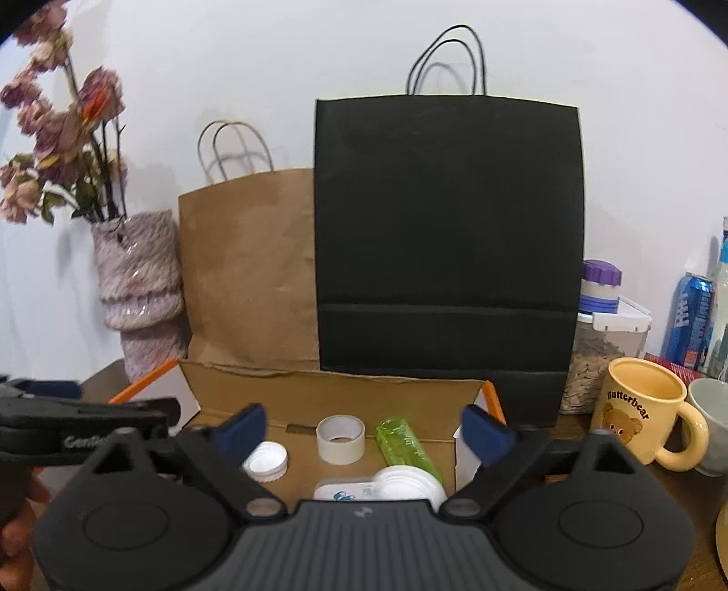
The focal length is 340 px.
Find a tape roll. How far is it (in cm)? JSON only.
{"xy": [340, 433], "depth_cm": 31.1}
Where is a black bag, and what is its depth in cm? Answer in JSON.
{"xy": [448, 204], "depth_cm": 27.8}
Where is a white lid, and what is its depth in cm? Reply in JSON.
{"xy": [398, 483], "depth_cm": 21.5}
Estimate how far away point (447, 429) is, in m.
0.31
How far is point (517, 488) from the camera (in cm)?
6.3
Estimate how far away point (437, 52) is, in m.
0.31
